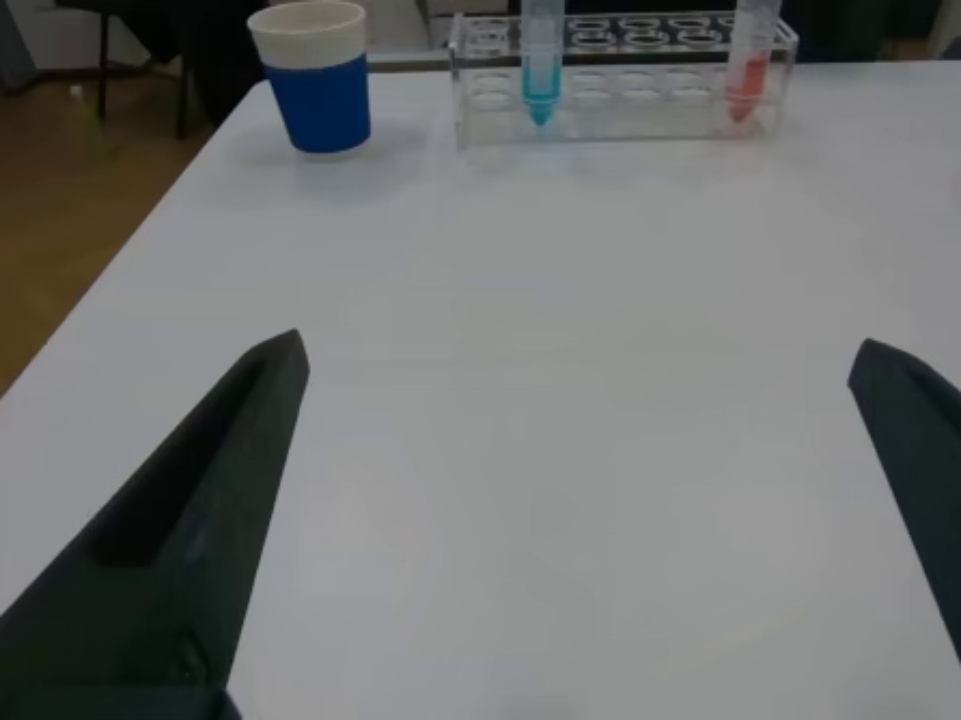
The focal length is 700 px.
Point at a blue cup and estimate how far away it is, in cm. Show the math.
Location: (330, 104)
Edges: (270, 79), (367, 75)
Span in pixels = √((367 − 270)² + (79 − 75)²) = 97 px
Real span ≈ 6.3 cm
Distance from the camera = focal length × real span / span in pixels = 700 × 6.3 / 97 = 45.5 cm
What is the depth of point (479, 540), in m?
0.265
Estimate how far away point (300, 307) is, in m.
0.372
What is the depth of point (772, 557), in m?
0.255
